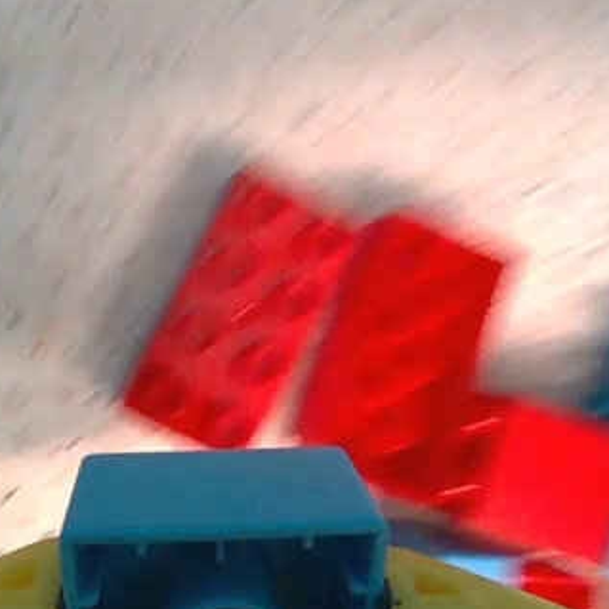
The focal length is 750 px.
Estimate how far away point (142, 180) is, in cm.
18.4
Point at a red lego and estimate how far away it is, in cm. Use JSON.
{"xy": [235, 329], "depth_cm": 16.9}
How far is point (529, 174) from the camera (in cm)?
20.4
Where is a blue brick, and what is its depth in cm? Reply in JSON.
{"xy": [226, 596], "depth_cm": 7.3}
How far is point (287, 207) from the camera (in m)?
0.172
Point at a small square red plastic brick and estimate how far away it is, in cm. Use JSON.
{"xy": [548, 478], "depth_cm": 17.0}
